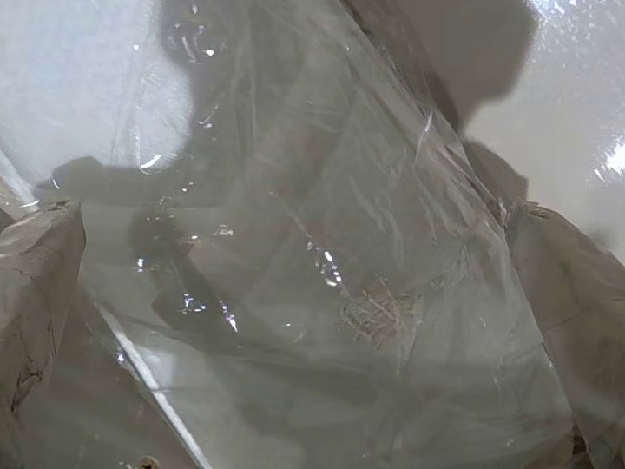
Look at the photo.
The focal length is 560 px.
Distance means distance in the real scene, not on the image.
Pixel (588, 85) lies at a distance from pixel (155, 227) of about 11.7 centimetres.
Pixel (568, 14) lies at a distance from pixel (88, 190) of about 12.9 centimetres.
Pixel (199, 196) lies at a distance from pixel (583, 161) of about 10.3 centimetres.
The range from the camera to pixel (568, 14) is 14.5 centimetres.
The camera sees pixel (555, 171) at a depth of 16.1 centimetres.
